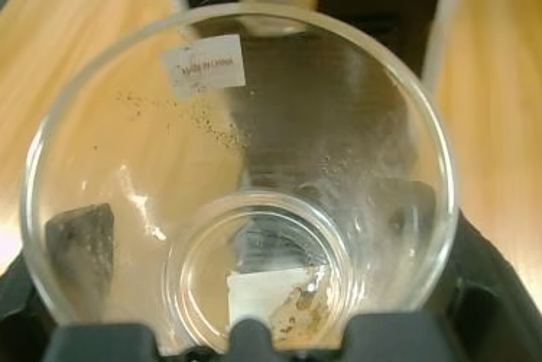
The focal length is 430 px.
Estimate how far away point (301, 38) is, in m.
0.101
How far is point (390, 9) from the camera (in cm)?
15.0
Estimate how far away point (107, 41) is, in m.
0.385
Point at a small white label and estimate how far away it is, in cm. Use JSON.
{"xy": [204, 65], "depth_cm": 10.9}
